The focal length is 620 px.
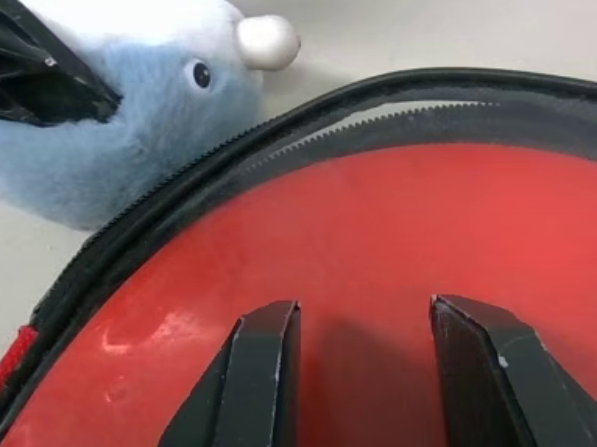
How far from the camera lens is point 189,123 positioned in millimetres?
142

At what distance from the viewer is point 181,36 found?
0.448 feet

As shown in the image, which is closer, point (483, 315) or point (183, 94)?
point (483, 315)

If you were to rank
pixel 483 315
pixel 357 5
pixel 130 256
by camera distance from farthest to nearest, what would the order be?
pixel 357 5 → pixel 130 256 → pixel 483 315

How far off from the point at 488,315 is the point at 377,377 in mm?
23

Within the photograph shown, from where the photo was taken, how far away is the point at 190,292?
0.387 feet

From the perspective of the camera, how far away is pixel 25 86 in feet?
0.406

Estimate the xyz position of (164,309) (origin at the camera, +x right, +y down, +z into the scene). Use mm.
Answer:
(-26, 16, 117)

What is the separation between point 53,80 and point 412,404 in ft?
0.300

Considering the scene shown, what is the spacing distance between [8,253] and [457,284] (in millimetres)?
126

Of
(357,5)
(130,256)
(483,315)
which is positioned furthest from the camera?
(357,5)

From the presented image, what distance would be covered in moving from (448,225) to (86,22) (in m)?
0.085

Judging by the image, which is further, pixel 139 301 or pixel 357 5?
pixel 357 5

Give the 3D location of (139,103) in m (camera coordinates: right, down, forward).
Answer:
(-0.034, -0.026, 0.133)

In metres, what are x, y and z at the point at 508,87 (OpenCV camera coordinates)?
(0.050, -0.032, 0.149)

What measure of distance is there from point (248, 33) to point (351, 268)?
6.7 centimetres

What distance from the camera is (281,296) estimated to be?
11.6 centimetres

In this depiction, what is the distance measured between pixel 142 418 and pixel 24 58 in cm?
7.0

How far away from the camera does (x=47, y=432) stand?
103mm

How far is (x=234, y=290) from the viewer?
11.8 centimetres

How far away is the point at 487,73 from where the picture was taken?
14.8 centimetres

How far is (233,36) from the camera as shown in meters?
0.148
